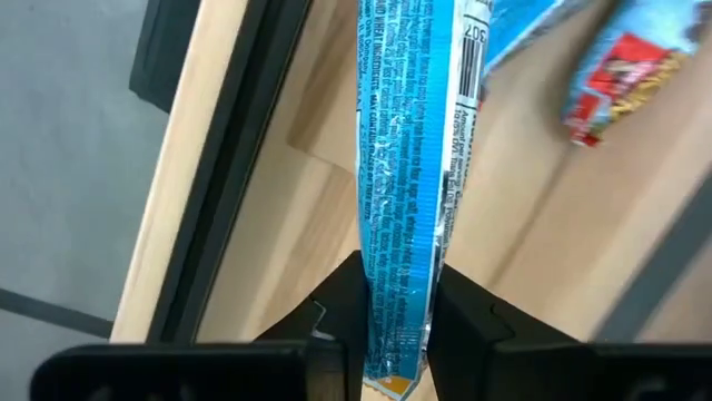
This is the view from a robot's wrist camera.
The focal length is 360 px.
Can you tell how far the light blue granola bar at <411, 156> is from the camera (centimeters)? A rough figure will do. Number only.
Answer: 8
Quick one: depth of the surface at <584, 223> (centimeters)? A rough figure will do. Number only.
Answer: 18
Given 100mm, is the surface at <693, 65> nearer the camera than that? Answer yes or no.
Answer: No
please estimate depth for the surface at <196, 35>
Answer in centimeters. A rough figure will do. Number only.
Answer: 14
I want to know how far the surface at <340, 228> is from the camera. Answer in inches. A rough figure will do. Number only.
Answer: 7
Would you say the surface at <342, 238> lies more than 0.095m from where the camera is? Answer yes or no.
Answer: Yes
